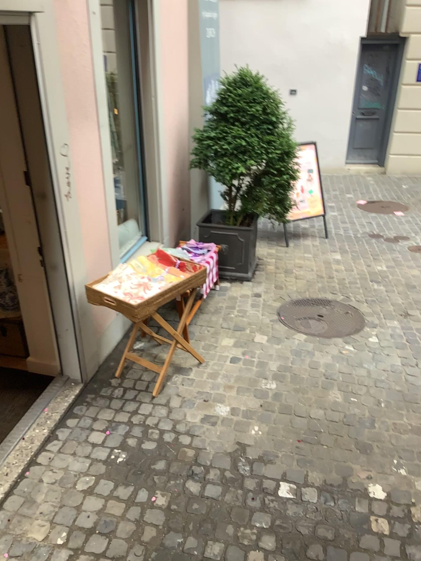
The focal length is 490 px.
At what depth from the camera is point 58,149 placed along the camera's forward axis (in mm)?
2596

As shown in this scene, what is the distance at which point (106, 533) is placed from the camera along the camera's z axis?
2298 millimetres

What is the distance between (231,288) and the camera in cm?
466

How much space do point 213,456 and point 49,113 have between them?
2046mm

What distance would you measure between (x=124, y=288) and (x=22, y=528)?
4.49 ft

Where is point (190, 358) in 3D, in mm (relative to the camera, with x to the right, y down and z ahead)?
(-145, 562, 3498)

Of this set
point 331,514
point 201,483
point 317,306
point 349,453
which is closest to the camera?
point 331,514

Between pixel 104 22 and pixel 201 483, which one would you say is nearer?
pixel 201 483

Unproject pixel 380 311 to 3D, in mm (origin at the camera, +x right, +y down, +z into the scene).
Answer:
(1517, 270, 4321)

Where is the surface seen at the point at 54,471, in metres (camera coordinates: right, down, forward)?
(-0.84, 1.03, 2.61)

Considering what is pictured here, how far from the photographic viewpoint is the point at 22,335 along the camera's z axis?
3.52 m

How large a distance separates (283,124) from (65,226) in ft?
8.16

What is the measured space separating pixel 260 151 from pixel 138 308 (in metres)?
2.10

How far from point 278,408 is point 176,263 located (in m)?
1.26

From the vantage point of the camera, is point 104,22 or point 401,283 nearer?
point 104,22

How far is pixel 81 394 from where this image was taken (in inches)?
125

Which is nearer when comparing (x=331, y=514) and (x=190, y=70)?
(x=331, y=514)

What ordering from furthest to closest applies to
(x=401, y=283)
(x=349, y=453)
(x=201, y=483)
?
(x=401, y=283) > (x=349, y=453) > (x=201, y=483)

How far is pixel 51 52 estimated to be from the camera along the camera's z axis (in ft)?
7.79

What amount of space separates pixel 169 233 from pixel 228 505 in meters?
2.69

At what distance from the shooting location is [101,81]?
2818 millimetres

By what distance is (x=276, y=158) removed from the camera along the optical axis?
440cm

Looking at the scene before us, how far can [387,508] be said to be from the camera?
2434 mm
